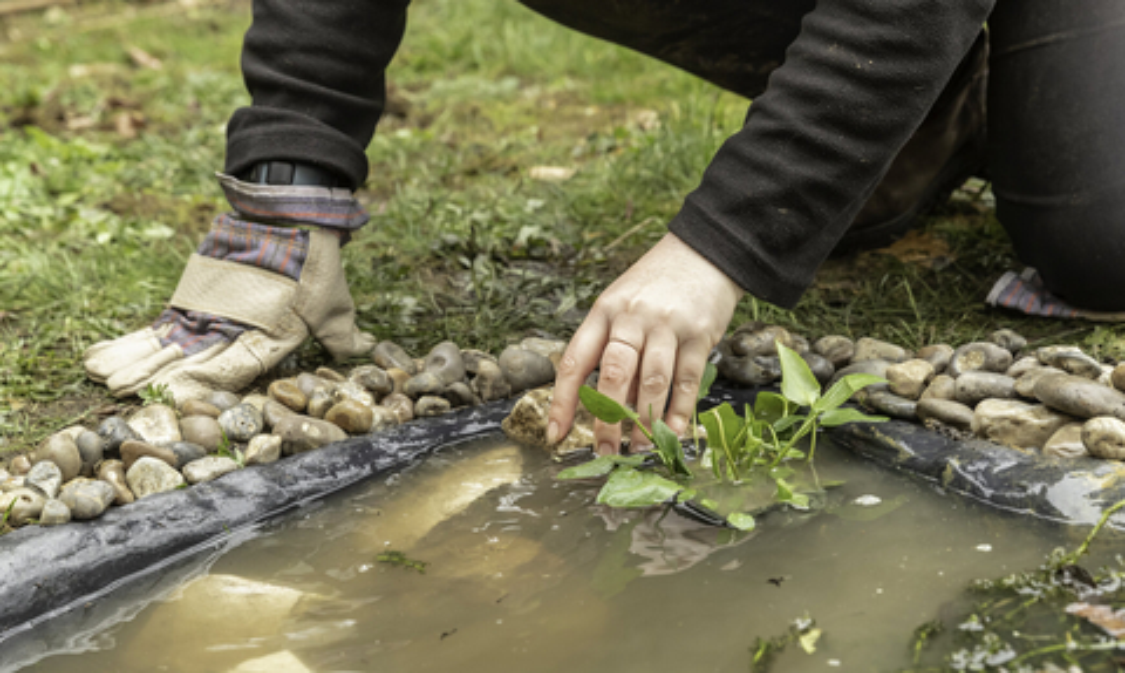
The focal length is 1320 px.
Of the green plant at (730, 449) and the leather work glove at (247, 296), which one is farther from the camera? the leather work glove
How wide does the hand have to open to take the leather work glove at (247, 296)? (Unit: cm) 11cm
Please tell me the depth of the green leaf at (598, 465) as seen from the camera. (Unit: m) 0.85m
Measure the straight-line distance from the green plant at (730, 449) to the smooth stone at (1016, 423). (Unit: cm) 20cm
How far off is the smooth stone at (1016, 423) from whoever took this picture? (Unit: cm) 88cm
